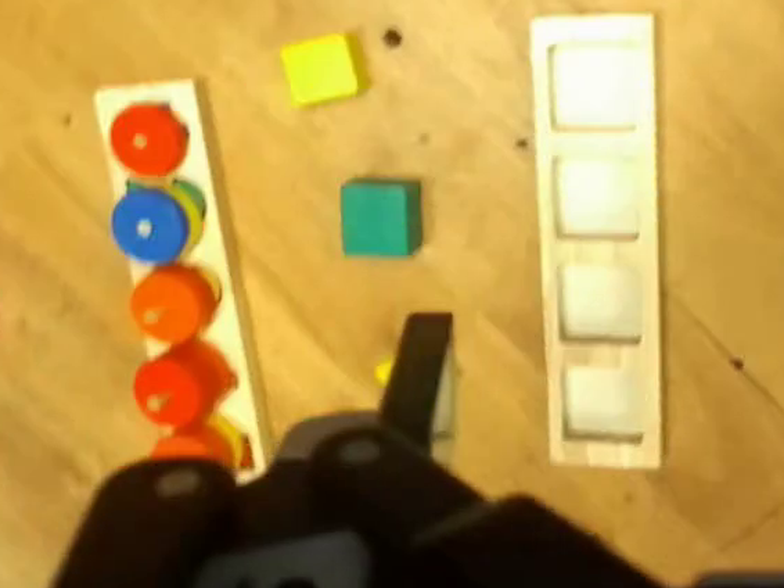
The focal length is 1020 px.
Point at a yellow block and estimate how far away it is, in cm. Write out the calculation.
Position in the image: (322, 63)
Endpoints: (287, 78), (359, 60)
Size in the image = sqrt((359 - 287)**2 + (78 - 60)**2) = 74 px
Real size ~ 3.6 cm
Distance = focal length * real size / size in the image = 1020 * 3.6 / 74 = 49.6 cm
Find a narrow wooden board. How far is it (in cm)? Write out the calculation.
Position in the image: (593, 60)
Endpoints: (591, 17), (603, 466)
Size in the image = sqrt((603 - 591)**2 + (466 - 17)**2) = 449 px
Real size ~ 20.9 cm
Distance = focal length * real size / size in the image = 1020 * 20.9 / 449 = 47.5 cm
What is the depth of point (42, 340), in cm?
55.3
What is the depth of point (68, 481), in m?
0.573
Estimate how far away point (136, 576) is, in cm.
9.3
